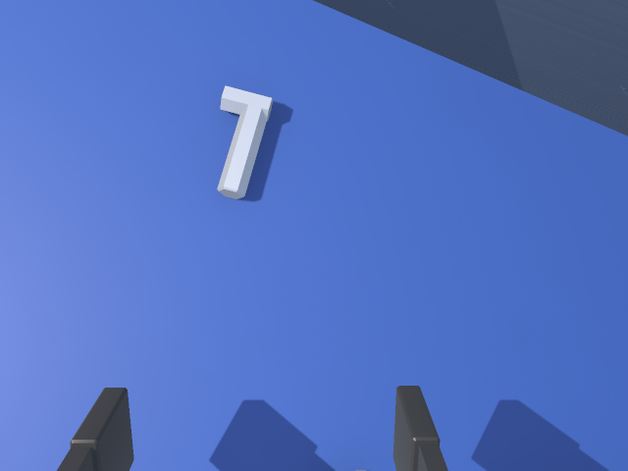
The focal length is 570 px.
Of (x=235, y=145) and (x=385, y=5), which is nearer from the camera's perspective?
(x=235, y=145)

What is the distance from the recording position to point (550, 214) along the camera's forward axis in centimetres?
20.9

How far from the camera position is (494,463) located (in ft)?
0.60

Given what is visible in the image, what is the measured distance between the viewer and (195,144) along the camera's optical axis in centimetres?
20.2

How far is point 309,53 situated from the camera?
217 millimetres

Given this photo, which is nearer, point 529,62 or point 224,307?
point 224,307

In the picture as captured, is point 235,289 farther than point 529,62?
No

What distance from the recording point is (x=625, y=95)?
70.8 cm

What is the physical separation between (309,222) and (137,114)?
0.238 feet

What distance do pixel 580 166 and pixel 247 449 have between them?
0.519 ft

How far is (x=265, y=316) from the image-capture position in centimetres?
18.8

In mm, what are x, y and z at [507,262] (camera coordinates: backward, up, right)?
(-202, -10, 69)

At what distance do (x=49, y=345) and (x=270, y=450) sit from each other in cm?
7.7

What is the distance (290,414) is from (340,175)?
0.08 meters

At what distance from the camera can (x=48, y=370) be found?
0.579ft

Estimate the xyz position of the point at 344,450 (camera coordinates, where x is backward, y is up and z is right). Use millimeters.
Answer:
(-179, -68, 10)

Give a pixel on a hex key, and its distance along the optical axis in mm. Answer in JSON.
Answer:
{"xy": [242, 138], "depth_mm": 195}

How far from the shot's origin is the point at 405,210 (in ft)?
0.67
